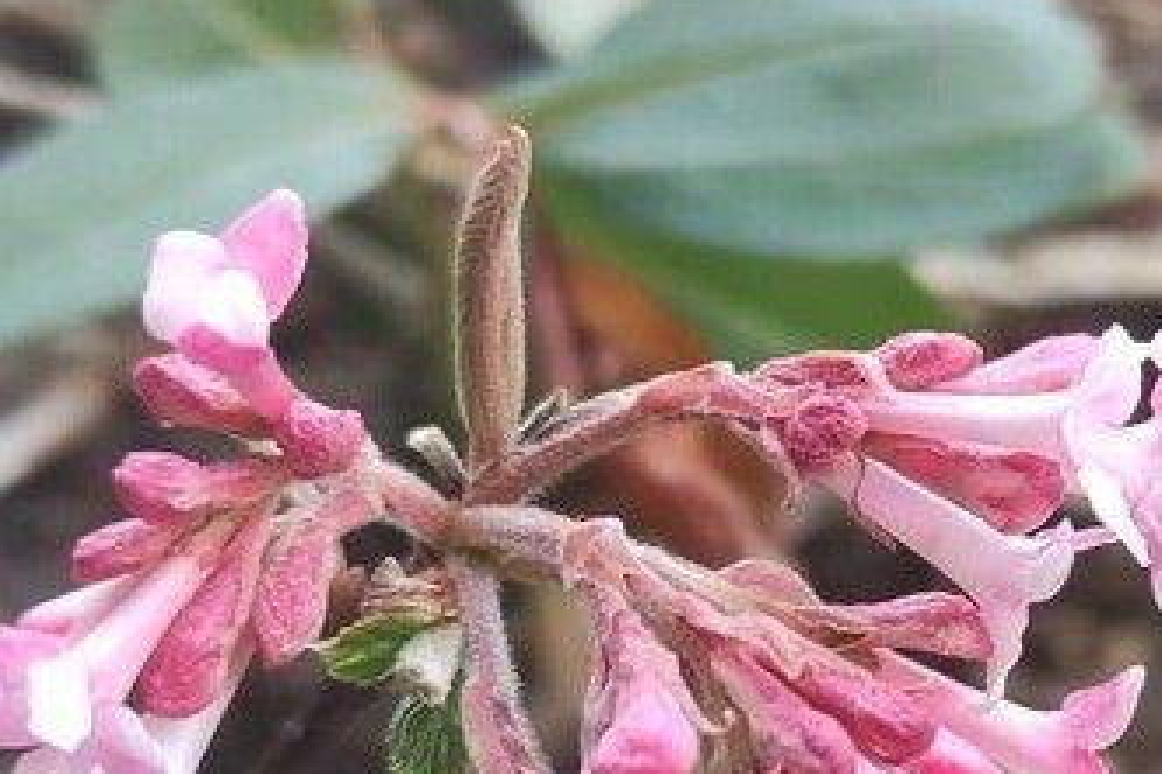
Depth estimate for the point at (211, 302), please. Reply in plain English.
Roughly 27.2 cm from the viewpoint.
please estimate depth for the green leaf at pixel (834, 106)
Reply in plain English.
Maybe 42.0 cm.
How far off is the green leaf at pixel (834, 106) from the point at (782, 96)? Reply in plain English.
Around 0.5 cm.
